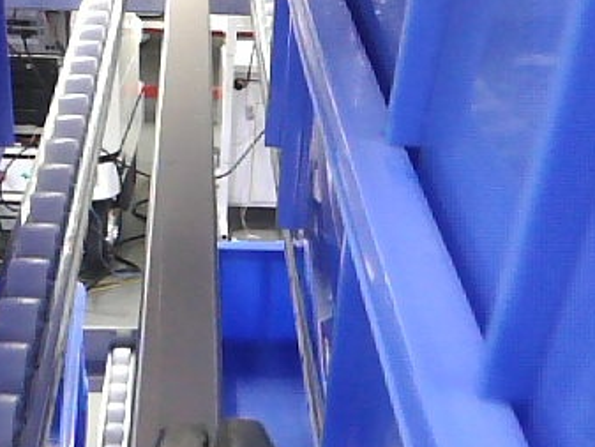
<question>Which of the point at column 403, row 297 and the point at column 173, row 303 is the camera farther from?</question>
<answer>Probably the point at column 173, row 303.</answer>
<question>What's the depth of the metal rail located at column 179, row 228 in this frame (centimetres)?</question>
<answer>Its depth is about 51.0 centimetres.</answer>
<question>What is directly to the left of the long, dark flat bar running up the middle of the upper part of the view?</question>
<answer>A rail lined with a row of dark rollers runs to the left of the bar.</answer>
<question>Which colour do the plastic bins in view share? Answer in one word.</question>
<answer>Blue</answer>
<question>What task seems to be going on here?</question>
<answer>The gripper seems to be working around storage bins on a roller rack, perhaps to pick or handle something, though it's not clear exactly what.</answer>
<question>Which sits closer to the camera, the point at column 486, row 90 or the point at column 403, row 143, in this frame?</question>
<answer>Going with the point at column 486, row 90.</answer>
